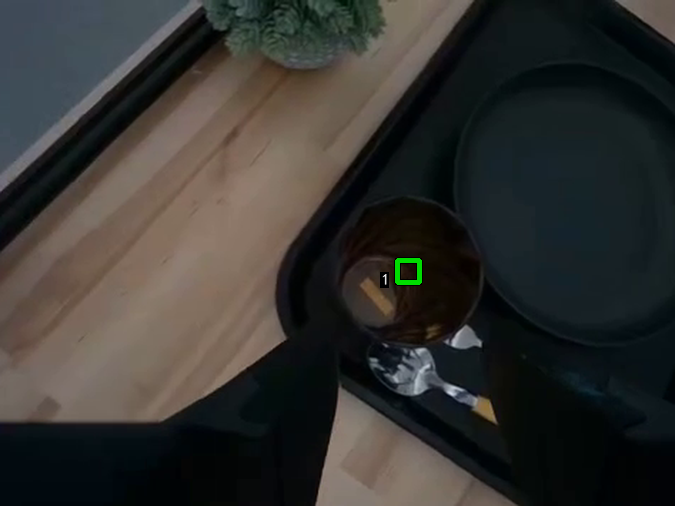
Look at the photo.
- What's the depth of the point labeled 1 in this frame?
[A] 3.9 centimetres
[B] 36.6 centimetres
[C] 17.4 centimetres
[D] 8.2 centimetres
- [B] 36.6 centimetres
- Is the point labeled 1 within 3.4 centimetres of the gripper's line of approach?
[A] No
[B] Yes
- [A] No
